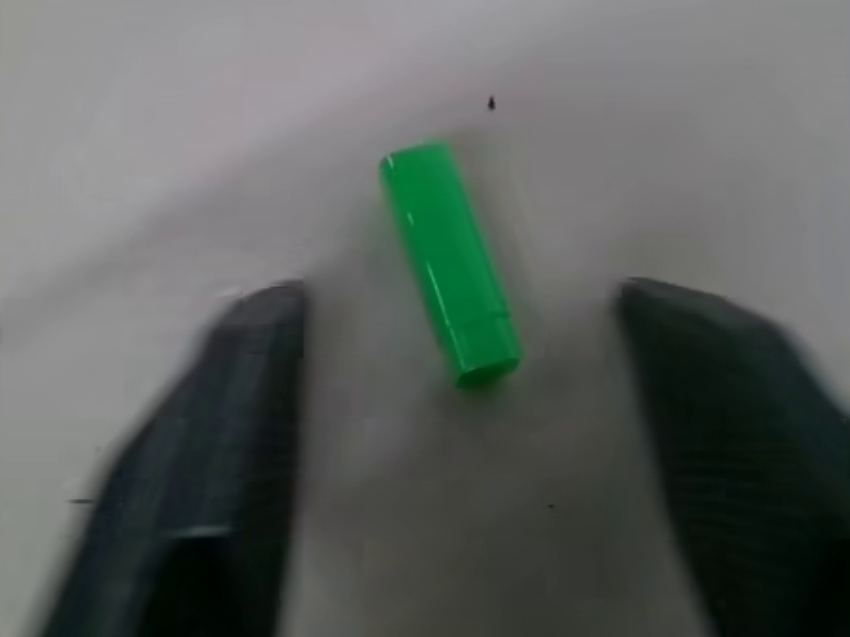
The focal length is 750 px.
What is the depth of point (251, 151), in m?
0.12
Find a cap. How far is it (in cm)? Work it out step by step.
Pixel: (447, 261)
Edge pixels: (410, 148), (492, 379)
Size in pixels = √((492 - 410)² + (379 - 148)²) = 245 px
Actual size ≈ 3.4 cm
Distance = focal length × actual size / size in pixels = 750 × 3.4 / 245 = 10.4 cm
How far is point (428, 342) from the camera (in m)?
0.11
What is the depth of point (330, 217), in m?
0.12
